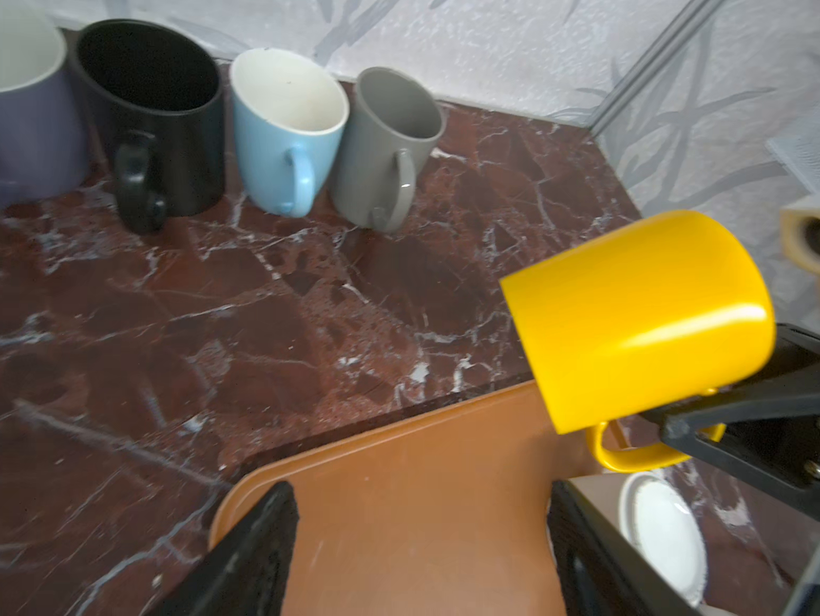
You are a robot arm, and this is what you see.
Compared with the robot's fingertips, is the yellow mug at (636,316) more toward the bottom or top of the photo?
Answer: top
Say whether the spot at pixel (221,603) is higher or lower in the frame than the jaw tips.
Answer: lower
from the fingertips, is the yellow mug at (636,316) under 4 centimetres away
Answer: no
